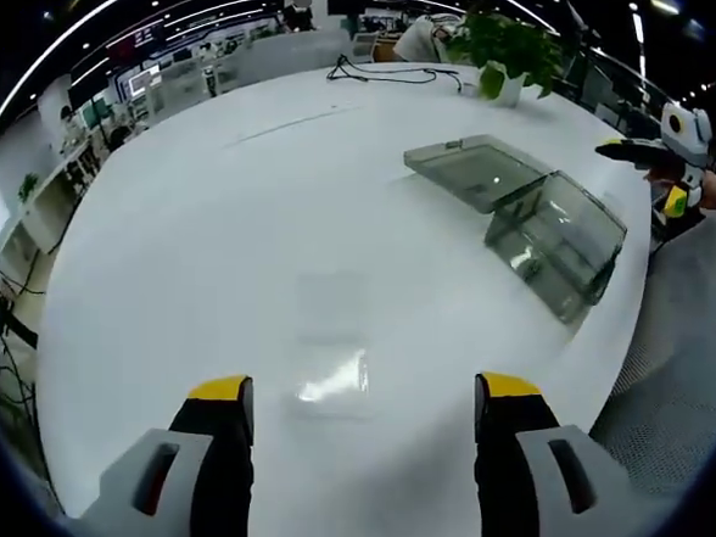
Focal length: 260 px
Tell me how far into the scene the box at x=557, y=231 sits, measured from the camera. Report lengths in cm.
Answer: 22.2 cm
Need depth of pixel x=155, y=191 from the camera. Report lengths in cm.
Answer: 29.8 cm
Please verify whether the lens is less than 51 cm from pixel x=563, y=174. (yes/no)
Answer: yes
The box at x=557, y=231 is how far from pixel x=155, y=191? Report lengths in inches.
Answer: 21.8 in
